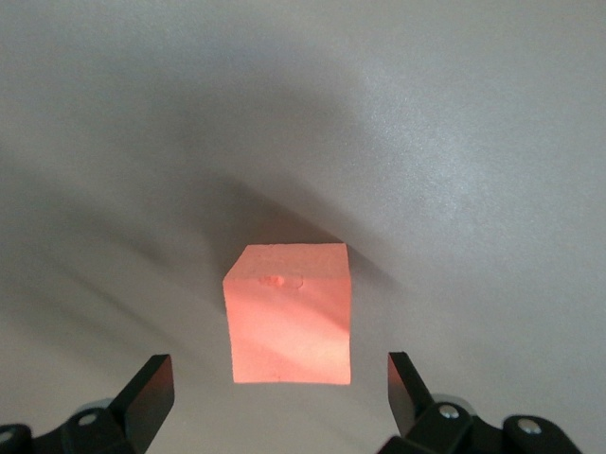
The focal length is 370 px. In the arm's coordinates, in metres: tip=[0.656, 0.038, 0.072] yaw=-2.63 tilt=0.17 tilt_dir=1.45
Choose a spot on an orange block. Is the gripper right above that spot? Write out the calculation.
Orange block: pixel (287, 292)
Spot straight below the gripper: (286, 339)
Gap right in the image ≈ 0.000 m
Gap up in the image ≈ 0.025 m
Image right, in the arm's axes = (cos(yaw), sin(yaw)) = (cos(-2.63), sin(-2.63)) = (-0.872, -0.490)
Image up, in the arm's axes = (-sin(yaw), cos(yaw)) = (0.490, -0.872)
Move = gap right · image right + gap up · image up = 0.000 · (-0.872, -0.490) + 0.025 · (0.490, -0.872) = (0.012, -0.022) m
New position = tip + move = (0.656, 0.038) + (0.012, -0.022) = (0.668, 0.016) m
Length of the move = √(0.012² + (-0.022)²) = 0.025 m
Lined up (within 0.02 m)? 0.025 ≥ 0.02, so no
